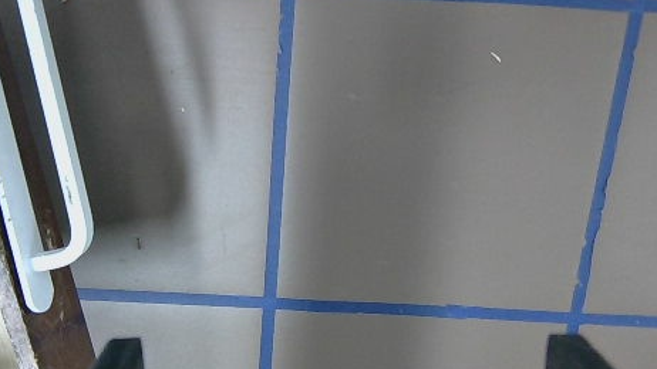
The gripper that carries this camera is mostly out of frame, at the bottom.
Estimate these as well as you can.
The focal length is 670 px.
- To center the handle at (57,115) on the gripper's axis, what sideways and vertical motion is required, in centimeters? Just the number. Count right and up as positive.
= (-12.5, 4.2)
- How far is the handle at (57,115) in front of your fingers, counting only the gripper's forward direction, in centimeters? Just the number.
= 15.6
